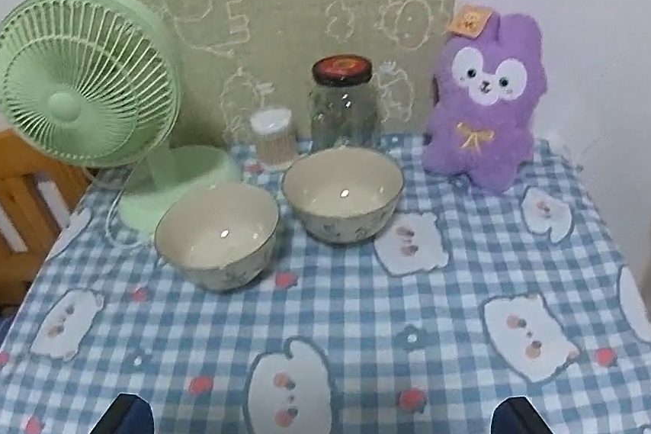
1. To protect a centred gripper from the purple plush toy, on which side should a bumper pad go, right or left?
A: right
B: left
A: right
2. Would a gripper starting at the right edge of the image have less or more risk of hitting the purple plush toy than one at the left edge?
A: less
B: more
B: more
